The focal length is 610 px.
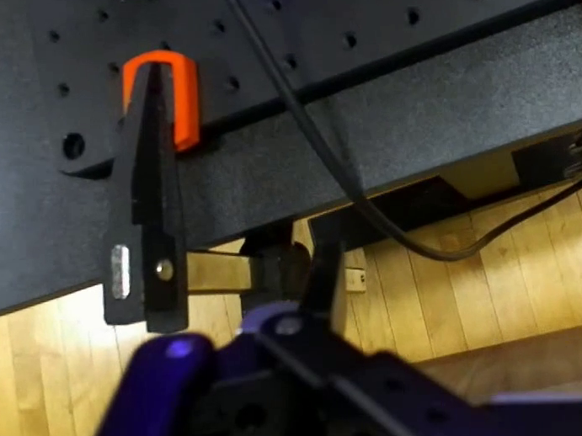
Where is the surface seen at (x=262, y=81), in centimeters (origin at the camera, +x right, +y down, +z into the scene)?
(-1.1, -5.4, 24.4)

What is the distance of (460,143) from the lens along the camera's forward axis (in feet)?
0.736

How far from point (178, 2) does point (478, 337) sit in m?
0.829

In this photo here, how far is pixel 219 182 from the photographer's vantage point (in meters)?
0.264

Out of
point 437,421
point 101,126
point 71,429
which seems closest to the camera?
point 437,421

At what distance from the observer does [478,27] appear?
215mm

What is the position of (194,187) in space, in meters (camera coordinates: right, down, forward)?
(-0.039, -0.013, 0.269)

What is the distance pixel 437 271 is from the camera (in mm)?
997

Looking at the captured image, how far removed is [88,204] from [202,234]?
57 millimetres

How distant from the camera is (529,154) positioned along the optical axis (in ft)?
2.877

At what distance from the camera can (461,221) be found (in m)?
0.985

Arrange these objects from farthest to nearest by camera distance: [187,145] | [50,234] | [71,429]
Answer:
[71,429], [50,234], [187,145]

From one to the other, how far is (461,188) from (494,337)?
33.2cm

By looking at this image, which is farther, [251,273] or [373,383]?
[251,273]

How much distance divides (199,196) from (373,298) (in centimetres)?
80.5

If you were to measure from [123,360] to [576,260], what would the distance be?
836mm

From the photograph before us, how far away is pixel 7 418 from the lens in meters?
1.316

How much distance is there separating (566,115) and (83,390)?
120.3 centimetres

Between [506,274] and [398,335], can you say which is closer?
[506,274]

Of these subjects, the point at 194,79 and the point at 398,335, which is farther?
the point at 398,335

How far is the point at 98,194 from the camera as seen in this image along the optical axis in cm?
28.5

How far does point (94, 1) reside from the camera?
279mm

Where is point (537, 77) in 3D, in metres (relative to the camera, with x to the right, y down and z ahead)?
(0.091, -0.052, 0.214)
